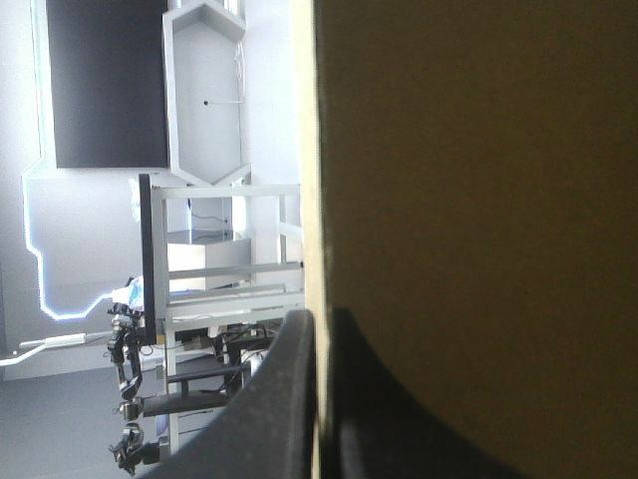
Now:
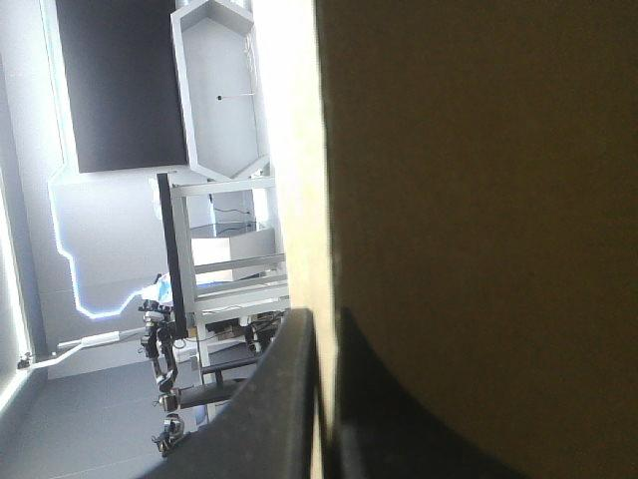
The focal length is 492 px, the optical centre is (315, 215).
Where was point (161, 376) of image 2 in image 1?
[125, 383]
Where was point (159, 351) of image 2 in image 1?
[125, 357]
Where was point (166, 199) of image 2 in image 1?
[147, 198]
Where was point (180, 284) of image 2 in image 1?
[153, 288]
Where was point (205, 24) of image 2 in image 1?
[197, 28]
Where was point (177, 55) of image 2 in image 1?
[167, 58]
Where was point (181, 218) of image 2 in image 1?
[160, 220]
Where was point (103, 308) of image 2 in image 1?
[69, 310]
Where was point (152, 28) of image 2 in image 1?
[143, 29]
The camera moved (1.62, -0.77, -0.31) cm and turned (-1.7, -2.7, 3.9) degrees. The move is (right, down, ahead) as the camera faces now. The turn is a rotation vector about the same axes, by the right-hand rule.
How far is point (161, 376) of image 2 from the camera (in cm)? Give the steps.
Same point in image 1: (125, 383)
Lens distortion: small
Without the rotation = (125, 383) rotated by (1.7, 2.7, -3.9) degrees = (164, 376)
Disparity in x = 164 - 161 = 3 px, too small to triangulate
Depth by eye ≈ 265.5 cm
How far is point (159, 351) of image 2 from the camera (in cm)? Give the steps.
Same point in image 1: (125, 357)
Lens distortion: small
Without the rotation = (125, 357) rotated by (1.7, 2.7, -3.9) degrees = (162, 351)
Disparity in x = 162 - 159 = 3 px, too small to triangulate
Depth by eye ≈ 274.8 cm
